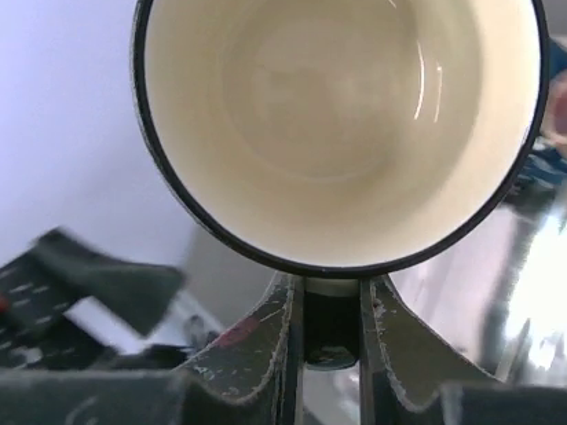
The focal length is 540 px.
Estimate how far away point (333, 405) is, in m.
0.096
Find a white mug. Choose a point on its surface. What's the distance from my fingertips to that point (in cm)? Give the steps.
Where the fingertips would meet: at (338, 268), depth: about 14.9 cm
White mug: at (341, 39), depth: about 13.8 cm
Ahead = object depth - fingertip depth = 13.8 - 14.9 = -1.1 cm
Right of the fingertips: about 0.1 cm
Down from the fingertips: about -6.0 cm
Straight-line distance = sqrt(ahead^2 + right^2 + down^2) = sqrt((-1.1)^2 + 0.1^2 + (-6.0)^2) = 6.1 cm
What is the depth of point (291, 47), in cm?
13.7
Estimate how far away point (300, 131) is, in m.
0.141
